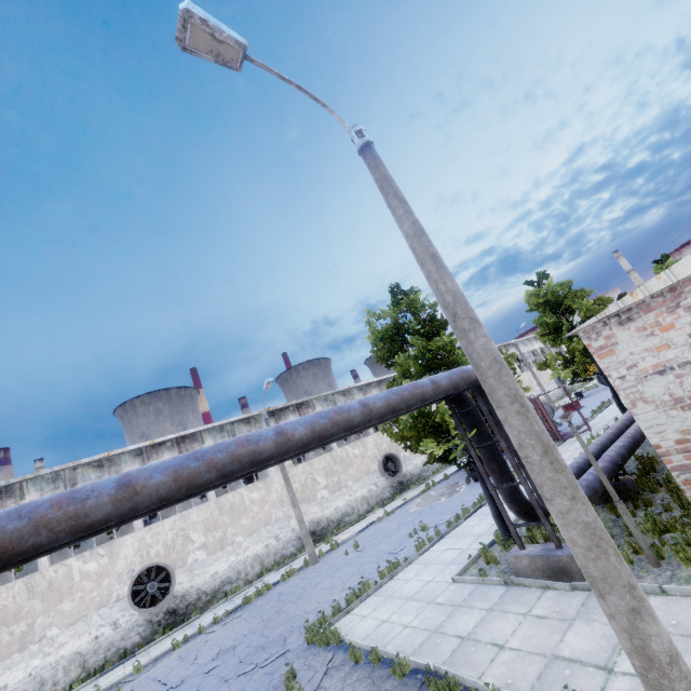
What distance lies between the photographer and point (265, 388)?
20516 mm

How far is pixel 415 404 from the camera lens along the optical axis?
773cm

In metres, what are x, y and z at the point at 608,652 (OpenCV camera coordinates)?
(4.22, 4.93, 5.55)

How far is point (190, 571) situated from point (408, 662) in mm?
17154

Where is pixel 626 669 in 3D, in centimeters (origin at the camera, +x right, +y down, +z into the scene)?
(421, 486, 518)

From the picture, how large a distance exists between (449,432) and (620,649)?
18.8 feet

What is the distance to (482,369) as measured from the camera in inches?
167

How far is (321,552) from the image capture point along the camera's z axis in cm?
1981

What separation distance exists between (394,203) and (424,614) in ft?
33.2

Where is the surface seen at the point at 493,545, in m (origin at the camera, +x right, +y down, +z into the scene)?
(4.91, 6.62, 11.42)

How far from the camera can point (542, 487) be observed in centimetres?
385

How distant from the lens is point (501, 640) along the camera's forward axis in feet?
22.7

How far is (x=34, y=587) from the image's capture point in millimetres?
16531

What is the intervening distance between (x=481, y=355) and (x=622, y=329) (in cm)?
681

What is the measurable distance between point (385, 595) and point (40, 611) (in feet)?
55.9

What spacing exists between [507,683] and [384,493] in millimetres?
23340

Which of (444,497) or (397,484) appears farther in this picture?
(397,484)

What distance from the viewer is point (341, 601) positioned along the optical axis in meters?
12.3

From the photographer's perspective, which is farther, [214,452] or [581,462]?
[581,462]

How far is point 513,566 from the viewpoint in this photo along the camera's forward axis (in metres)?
8.83

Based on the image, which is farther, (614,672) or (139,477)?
(614,672)

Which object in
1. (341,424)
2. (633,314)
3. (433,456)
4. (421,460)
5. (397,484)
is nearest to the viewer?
(341,424)

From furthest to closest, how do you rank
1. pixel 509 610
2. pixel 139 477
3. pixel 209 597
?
pixel 209 597 > pixel 509 610 > pixel 139 477
